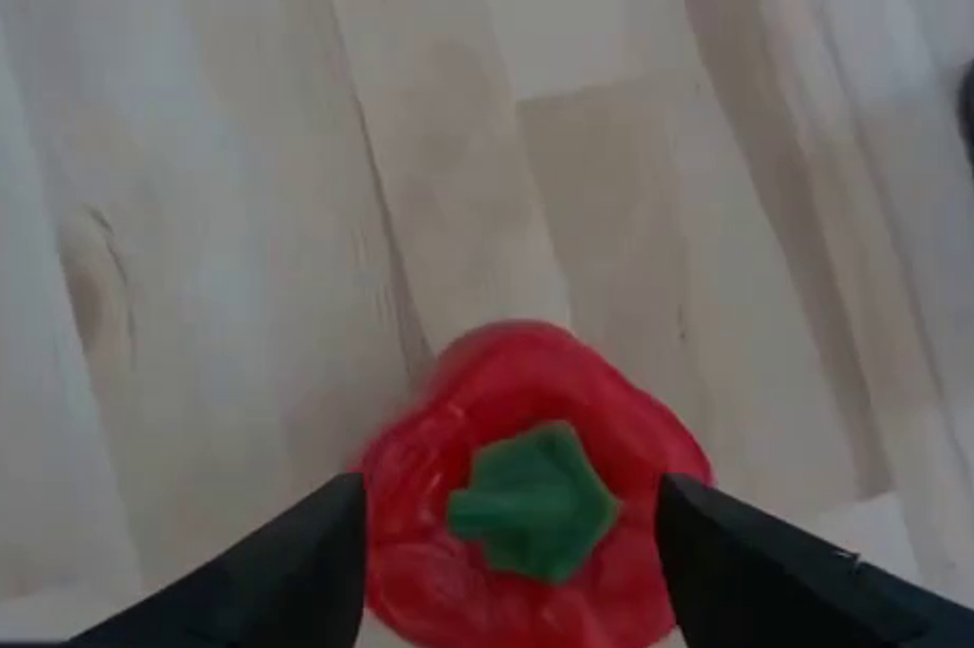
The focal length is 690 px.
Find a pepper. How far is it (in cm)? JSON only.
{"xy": [520, 463], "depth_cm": 12.8}
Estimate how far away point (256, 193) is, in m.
0.197
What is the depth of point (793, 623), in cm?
7.1
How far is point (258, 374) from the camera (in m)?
0.194
